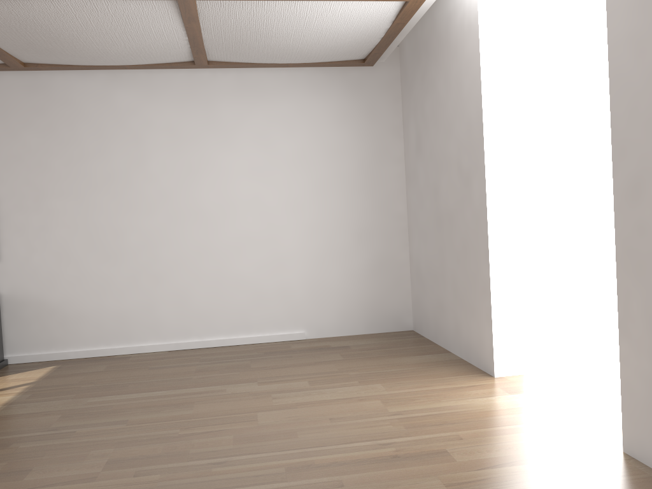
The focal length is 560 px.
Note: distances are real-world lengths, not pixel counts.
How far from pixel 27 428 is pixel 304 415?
1.49 m

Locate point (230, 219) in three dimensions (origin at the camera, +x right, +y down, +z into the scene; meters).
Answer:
(-0.83, -0.21, 4.94)

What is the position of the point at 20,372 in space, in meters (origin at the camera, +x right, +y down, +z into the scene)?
(-2.36, 0.99, 4.36)

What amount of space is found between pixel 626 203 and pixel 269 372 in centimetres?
257

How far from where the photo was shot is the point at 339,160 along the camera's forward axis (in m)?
5.07

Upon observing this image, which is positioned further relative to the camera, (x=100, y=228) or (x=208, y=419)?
(x=100, y=228)

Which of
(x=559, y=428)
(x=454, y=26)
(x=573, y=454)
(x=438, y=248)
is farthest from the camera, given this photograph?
(x=438, y=248)

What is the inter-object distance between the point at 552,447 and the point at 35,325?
4113 mm

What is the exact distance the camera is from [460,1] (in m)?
3.72

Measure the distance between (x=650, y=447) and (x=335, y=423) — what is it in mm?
1394

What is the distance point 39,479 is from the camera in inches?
93.7

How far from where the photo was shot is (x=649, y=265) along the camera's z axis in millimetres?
2128

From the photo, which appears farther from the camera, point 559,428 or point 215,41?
point 215,41

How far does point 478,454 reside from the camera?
7.84 feet

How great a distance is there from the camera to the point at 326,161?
16.6ft

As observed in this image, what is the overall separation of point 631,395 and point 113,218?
13.2ft

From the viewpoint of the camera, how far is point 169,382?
12.6 ft

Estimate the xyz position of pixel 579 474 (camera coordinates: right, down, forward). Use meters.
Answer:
(0.97, 0.88, 2.16)

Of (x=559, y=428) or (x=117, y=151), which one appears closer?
(x=559, y=428)

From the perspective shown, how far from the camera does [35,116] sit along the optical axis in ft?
15.4

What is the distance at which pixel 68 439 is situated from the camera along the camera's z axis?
2848 millimetres

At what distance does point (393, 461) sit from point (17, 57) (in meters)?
3.92

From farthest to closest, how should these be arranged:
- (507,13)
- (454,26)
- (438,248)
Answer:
(438,248)
(454,26)
(507,13)
